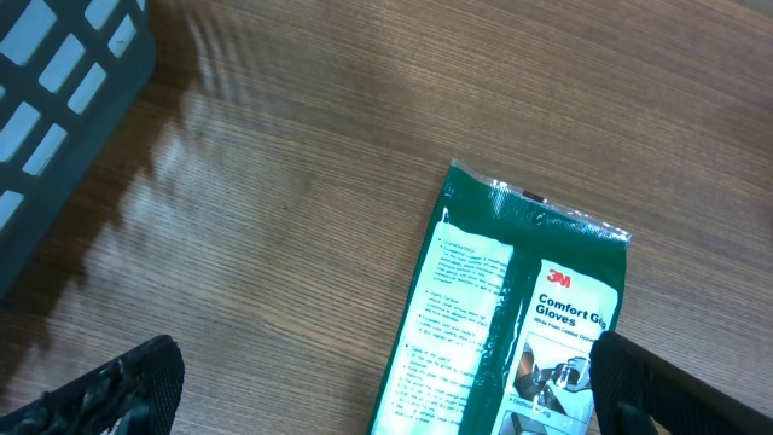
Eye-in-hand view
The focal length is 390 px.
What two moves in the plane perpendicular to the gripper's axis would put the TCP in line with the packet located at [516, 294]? Right: 7.9 centimetres and down: 7.6 centimetres
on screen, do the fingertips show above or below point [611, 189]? Below
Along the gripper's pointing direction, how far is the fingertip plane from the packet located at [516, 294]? Around 12.6 centimetres
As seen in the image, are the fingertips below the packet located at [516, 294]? Yes
